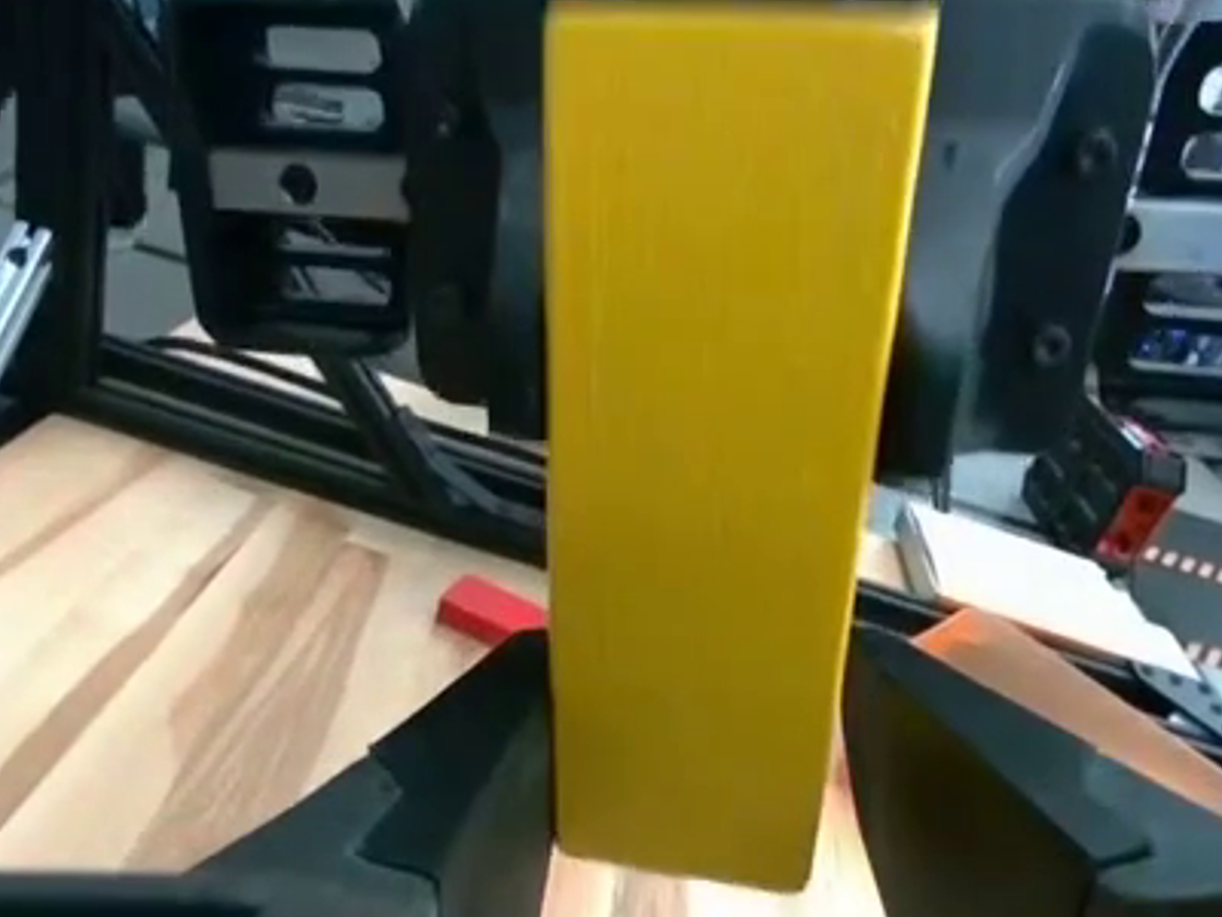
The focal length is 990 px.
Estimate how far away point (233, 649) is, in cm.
45.4
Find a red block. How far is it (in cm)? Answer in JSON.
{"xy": [487, 612], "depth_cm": 51.1}
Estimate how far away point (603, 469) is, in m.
0.08
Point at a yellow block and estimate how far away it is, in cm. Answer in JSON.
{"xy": [731, 105], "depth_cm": 7.0}
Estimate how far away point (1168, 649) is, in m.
0.69
